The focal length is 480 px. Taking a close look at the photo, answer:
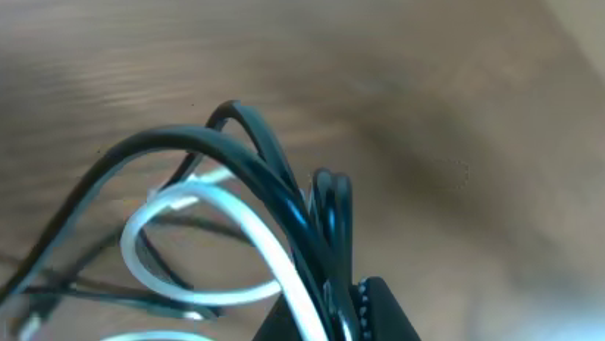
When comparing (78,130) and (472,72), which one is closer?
(78,130)

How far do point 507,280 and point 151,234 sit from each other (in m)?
0.34

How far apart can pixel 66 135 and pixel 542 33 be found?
2.352 feet

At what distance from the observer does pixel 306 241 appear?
0.08 m

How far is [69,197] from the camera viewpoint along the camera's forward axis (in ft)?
1.03

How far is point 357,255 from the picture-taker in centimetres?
40.0

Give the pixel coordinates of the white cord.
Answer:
[250, 227]

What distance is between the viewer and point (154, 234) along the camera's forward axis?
331 millimetres

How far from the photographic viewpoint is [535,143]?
1.949ft

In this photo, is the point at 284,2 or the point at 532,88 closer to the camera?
the point at 284,2

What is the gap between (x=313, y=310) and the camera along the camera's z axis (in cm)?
7.3

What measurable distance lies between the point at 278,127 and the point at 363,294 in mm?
335

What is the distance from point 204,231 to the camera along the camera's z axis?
13.68 inches

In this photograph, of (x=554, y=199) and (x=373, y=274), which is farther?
(x=554, y=199)

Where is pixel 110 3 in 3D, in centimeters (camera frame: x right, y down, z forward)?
(-15.4, -13.4, 38.6)

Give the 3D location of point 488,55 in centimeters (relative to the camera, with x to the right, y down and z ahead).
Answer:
(25.6, -15.8, 63.1)

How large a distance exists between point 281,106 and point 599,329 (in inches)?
16.53

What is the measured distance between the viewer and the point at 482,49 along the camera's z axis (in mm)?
628
